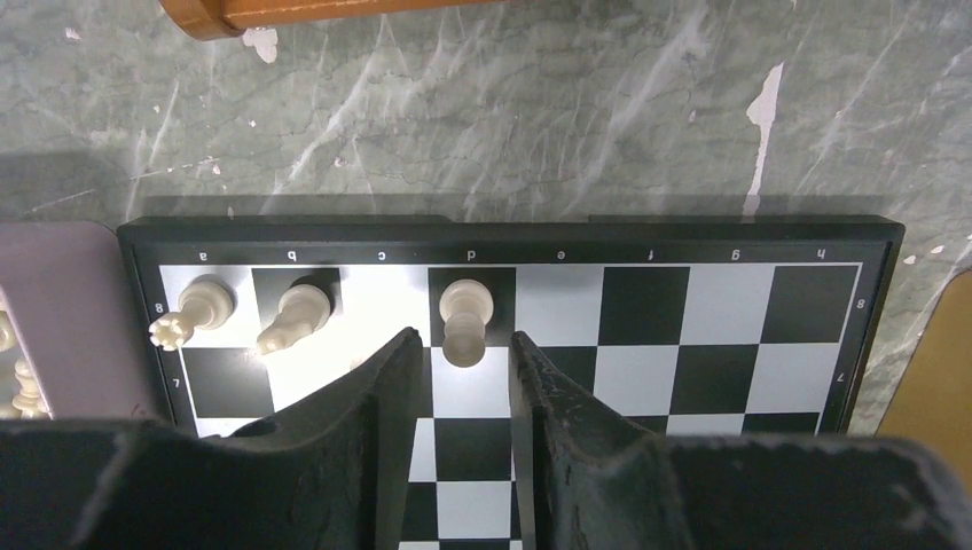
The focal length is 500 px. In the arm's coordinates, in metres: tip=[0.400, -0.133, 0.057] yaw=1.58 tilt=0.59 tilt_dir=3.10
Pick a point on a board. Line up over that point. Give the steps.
Board: at (703, 317)
Where the gripper would land: (464, 335)
Error right in the picture ≈ 0.089 m
Error up in the picture ≈ -0.008 m, ignoring height (the point only appears above the landing spot because of the viewpoint)
Picture right, in the arm's axes = (cos(yaw), sin(yaw)) = (cos(1.58), sin(1.58)) = (-0.009, 1.000)
Picture up, in the arm's axes = (-sin(yaw), cos(yaw)) = (-1.000, -0.009)
Move = error right * picture right + error up * picture up = 0.089 * (-0.009, 1.000) + (-0.008) * (-1.000, -0.009) = (0.007, 0.089) m
Goal = tip + move = (0.400, -0.133) + (0.007, 0.089) = (0.407, -0.044) m
Length of the move = sqrt(0.007^2 + 0.089^2) = 0.089 m
Already lined up (within 0.02 m)? 0.089 >= 0.02, so no
